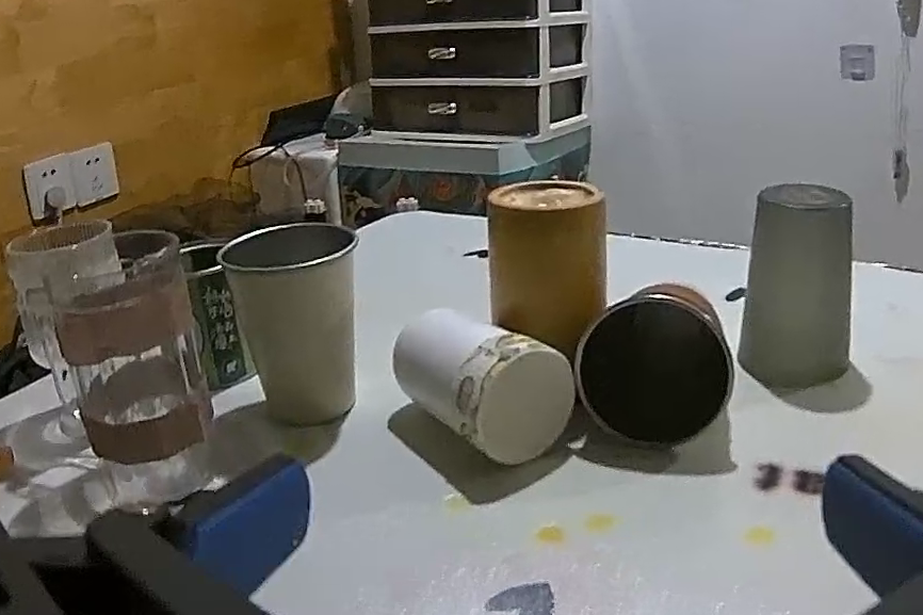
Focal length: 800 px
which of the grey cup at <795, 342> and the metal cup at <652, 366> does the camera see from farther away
the grey cup
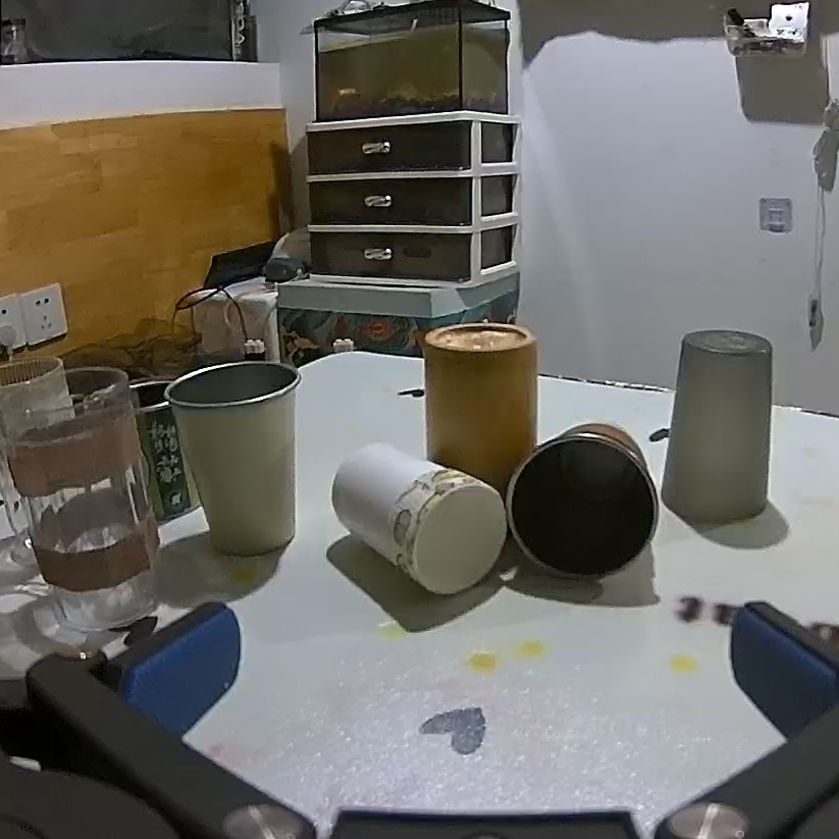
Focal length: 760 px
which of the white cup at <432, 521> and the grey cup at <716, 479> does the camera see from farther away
the grey cup
